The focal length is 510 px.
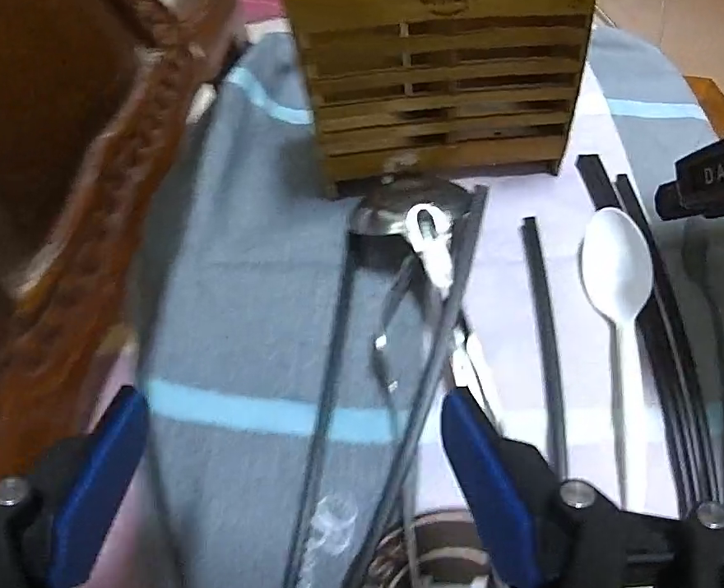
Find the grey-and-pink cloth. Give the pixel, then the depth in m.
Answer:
(242,313), 0.234 m

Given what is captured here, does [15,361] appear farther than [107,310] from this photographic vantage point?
No

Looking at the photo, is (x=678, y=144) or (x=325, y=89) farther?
(x=678, y=144)

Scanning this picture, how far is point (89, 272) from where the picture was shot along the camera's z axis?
0.511 feet

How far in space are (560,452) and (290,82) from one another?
0.287 metres

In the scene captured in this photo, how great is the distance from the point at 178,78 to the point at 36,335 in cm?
14.8

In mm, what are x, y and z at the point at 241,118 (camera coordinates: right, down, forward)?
(-74, -109, 295)

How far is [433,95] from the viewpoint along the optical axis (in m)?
0.225

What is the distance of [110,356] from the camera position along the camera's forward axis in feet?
0.554

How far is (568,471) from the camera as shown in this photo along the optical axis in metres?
0.181

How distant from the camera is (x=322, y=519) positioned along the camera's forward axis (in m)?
0.179

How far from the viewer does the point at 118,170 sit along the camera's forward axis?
176 mm

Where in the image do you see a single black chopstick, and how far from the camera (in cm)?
[542, 331], 21.8 cm

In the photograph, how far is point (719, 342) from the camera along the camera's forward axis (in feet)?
0.661

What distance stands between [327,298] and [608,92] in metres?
0.241

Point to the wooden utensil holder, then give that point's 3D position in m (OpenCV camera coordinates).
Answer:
[435, 66], at (0.036, -0.102, 0.211)

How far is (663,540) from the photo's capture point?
7.0 centimetres

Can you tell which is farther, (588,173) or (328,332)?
(588,173)

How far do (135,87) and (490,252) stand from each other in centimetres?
18.5

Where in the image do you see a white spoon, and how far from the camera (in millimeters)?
(616, 264), 230 millimeters

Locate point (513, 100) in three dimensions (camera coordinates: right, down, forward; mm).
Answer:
(77, -93, 229)
